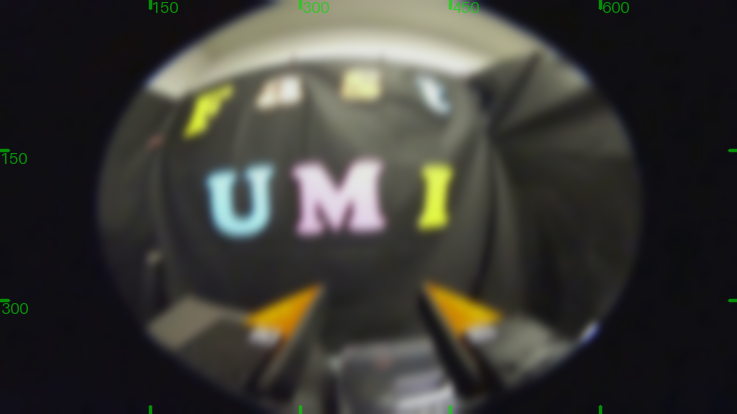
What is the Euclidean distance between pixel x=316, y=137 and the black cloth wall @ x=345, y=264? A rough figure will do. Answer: It comes to 62 centimetres.
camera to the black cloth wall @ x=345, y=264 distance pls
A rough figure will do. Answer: Close to 75 centimetres.
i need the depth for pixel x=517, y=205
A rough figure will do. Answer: Somewhere near 72 centimetres.
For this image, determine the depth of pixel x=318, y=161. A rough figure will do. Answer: Depth: 69 centimetres.
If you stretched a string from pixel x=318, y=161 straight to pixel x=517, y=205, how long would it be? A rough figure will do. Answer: The distance is about 96 centimetres.
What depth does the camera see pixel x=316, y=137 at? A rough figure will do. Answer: Close to 68 centimetres.
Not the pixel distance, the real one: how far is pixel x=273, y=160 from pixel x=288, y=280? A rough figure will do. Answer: About 59 centimetres apart.
